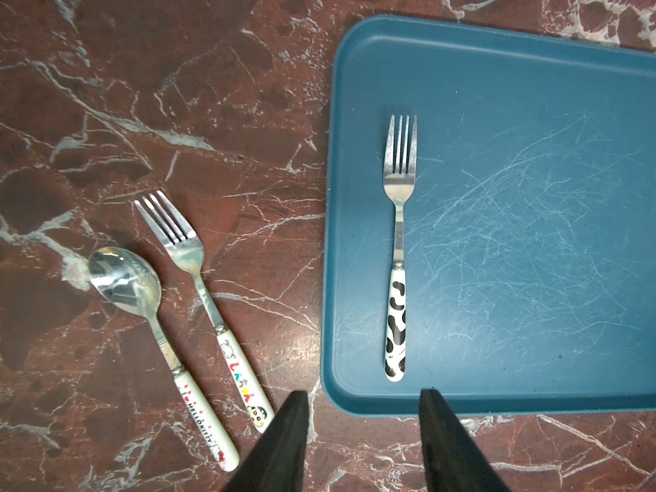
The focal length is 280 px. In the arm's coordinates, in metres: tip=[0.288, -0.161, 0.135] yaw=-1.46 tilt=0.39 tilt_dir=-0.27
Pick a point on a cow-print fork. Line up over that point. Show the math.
Cow-print fork: pixel (398, 256)
Going straight down, the gripper lands at: (340, 298)
Error right in the image ≈ 0.043 m
Error up in the image ≈ 0.031 m
Image right, in the arm's axes = (cos(yaw), sin(yaw)) = (cos(-1.46), sin(-1.46)) = (0.111, -0.994)
Image up, in the arm's axes = (-sin(yaw), cos(yaw)) = (0.994, 0.111)
Move = error right × image right + error up × image up = 0.043 × (0.111, -0.994) + 0.031 × (0.994, 0.111) = (0.036, -0.039) m
New position = tip + move = (0.288, -0.161) + (0.036, -0.039) = (0.324, -0.200) m
Distance to move = √(0.036² + (-0.039)²) = 0.053 m
Lined up to begin with (within 0.02 m)? 0.053 ≥ 0.02, so no
